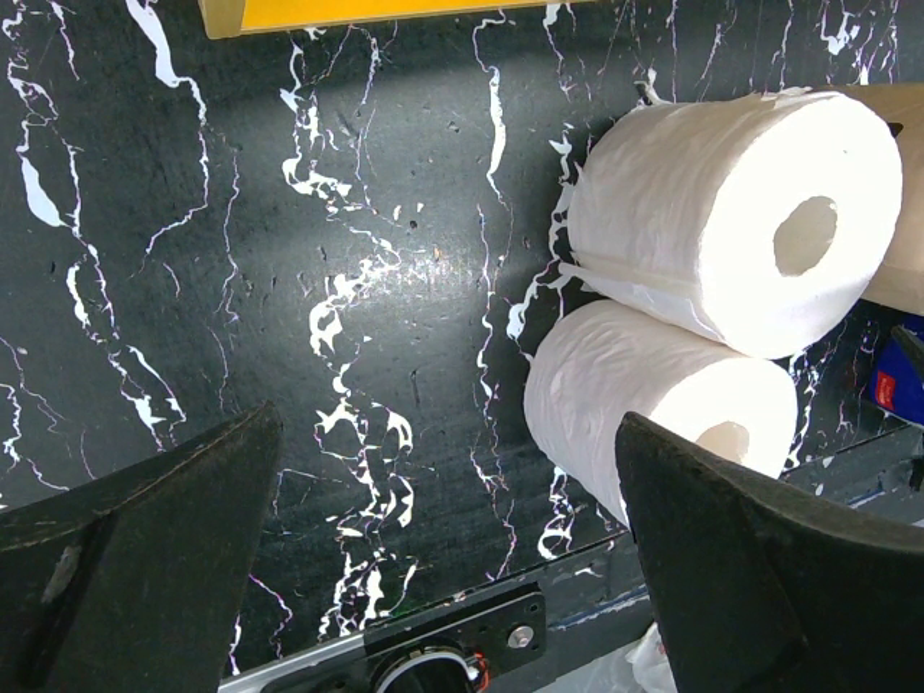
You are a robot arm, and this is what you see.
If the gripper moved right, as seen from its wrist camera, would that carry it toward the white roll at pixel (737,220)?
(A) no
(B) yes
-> (B)
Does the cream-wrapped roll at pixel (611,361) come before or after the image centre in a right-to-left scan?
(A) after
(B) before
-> (B)
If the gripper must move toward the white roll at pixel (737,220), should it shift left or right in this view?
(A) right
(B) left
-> (A)
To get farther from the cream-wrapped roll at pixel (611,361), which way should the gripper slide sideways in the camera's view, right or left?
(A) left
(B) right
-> (A)
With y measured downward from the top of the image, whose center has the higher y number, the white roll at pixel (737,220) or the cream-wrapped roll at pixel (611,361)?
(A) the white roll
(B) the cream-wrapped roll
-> (B)
